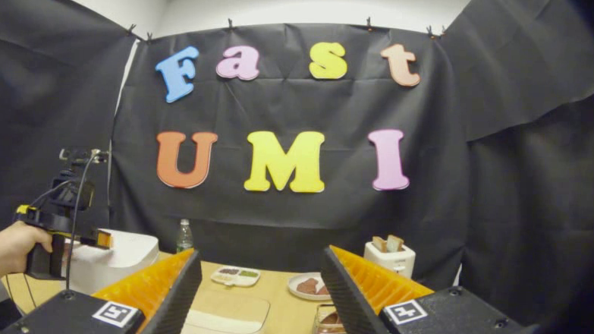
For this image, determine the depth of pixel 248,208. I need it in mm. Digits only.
1051
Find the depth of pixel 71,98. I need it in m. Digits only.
0.810
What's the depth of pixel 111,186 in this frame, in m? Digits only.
0.993
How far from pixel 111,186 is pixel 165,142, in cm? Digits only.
41.2
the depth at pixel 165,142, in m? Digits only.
1.074
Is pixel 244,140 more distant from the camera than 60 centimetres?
Yep.
